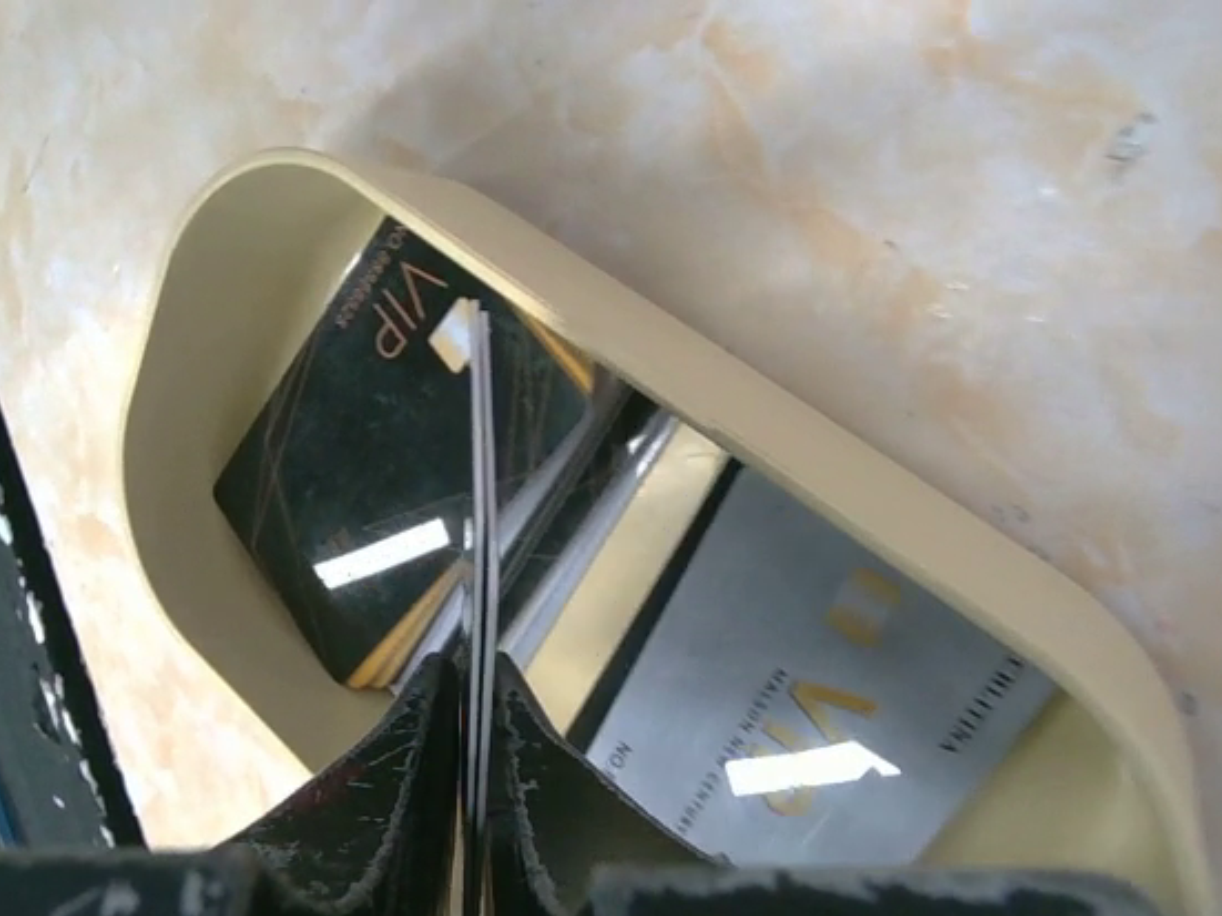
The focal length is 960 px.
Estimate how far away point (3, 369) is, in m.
0.297
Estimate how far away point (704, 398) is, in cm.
12.6
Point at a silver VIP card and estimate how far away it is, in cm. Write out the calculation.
Pixel: (815, 715)
Edges: (658, 612), (951, 816)
Span in pixels = √((951 − 658)² + (816 − 612)²) = 357 px
Physical span ≈ 5.5 cm
Depth = focal length × physical span ÷ span in pixels = 960 × 5.5 ÷ 357 = 14.8 cm
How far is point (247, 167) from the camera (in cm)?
15.9
